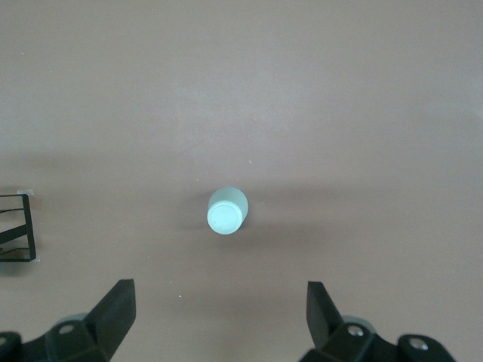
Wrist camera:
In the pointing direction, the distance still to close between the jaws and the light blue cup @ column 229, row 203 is 30.4 centimeters.
